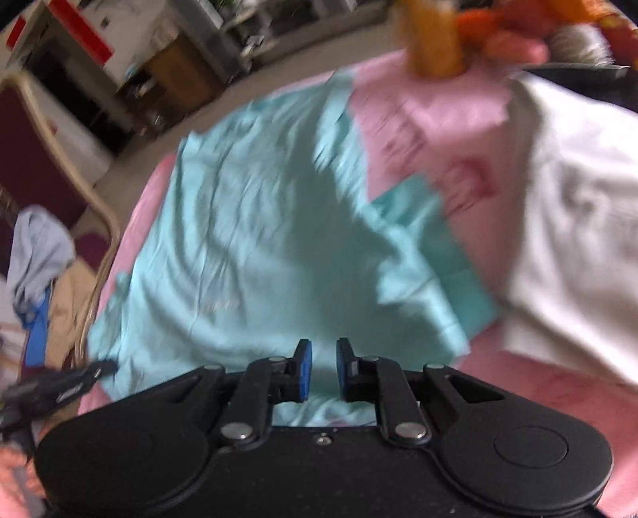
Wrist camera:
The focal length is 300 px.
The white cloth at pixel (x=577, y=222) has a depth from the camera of 13.0cm.
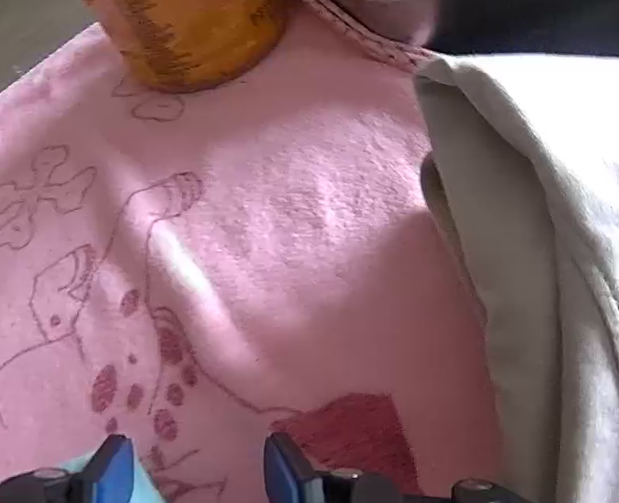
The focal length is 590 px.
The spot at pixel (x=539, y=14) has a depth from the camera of 24.2cm.
